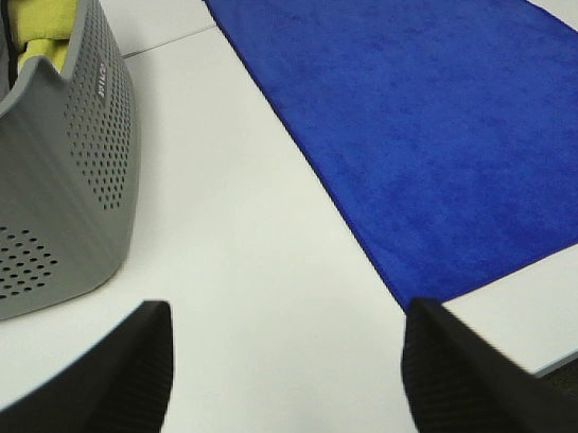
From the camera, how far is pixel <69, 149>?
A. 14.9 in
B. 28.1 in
A.

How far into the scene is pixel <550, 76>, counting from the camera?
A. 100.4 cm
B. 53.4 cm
B.

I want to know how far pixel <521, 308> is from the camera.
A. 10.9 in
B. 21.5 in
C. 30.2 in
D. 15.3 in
D.

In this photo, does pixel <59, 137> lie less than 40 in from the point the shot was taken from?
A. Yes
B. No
A.

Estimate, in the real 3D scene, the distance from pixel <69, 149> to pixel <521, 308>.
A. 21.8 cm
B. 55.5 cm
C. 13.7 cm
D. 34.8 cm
D.

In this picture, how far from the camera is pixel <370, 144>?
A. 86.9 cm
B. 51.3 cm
B.

